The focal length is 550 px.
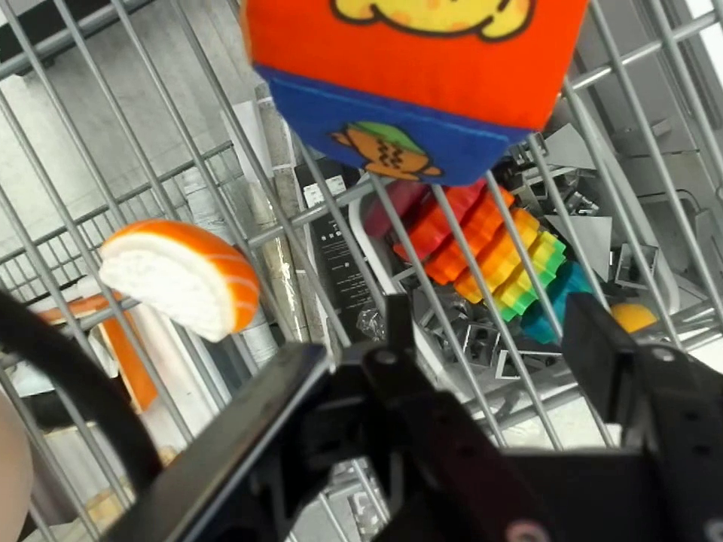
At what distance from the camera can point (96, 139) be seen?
1.017 m

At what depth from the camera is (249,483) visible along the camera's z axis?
9.4 cm

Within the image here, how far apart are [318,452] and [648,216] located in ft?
2.583

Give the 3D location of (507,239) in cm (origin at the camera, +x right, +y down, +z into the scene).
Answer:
(15.3, -3.4, 57.1)

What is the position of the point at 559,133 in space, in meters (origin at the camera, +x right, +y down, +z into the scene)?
(0.242, -0.169, 0.662)

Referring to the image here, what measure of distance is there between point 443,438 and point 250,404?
0.136 feet

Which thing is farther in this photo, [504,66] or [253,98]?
[253,98]

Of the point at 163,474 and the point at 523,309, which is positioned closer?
the point at 163,474

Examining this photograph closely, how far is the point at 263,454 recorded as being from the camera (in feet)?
0.330

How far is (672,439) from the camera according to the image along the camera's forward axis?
0.087 metres

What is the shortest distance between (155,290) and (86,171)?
3.088 ft

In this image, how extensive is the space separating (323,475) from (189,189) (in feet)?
2.480

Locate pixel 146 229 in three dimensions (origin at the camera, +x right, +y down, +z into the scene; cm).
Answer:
(-7.7, -1.5, 20.4)

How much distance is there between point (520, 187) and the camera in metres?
0.646

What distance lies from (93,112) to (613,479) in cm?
109.7

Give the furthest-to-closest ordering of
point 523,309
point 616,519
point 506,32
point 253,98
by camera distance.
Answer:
point 253,98
point 523,309
point 506,32
point 616,519

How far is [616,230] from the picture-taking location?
66.9 cm

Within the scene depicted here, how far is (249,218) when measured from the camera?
90.6 centimetres

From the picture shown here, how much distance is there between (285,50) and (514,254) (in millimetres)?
484

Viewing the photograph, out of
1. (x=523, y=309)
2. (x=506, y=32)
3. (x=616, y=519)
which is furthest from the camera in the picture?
(x=523, y=309)

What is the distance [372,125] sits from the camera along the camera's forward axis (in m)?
0.144

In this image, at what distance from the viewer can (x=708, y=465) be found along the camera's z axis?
0.079 m

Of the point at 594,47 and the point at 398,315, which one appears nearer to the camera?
the point at 398,315
